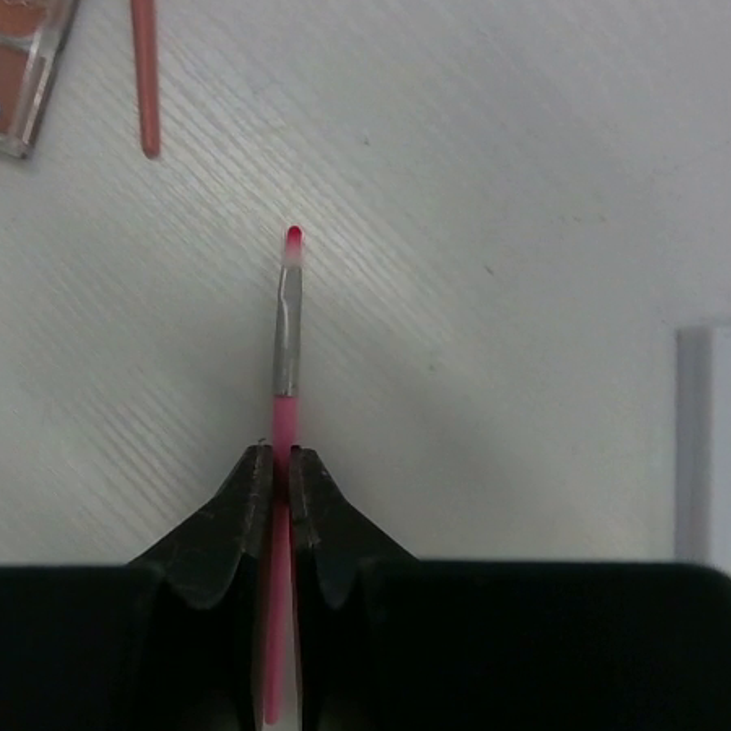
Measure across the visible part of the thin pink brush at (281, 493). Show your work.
True span ≈ 12.0 cm
Opposite edges: (274, 722), (291, 227)
Span in pixels = √((291 − 274)² + (722 − 227)²) = 495 px
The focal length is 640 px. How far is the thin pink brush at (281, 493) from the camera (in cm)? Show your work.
Depth = focal length × true span / span in pixels = 640 × 12.0 / 495 = 15.5 cm
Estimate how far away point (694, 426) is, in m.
0.151
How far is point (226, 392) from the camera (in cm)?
15.1
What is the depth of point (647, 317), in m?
0.151
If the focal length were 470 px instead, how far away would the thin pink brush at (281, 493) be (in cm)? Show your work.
Depth = focal length × true span / span in pixels = 470 × 12.0 / 495 = 11.4 cm
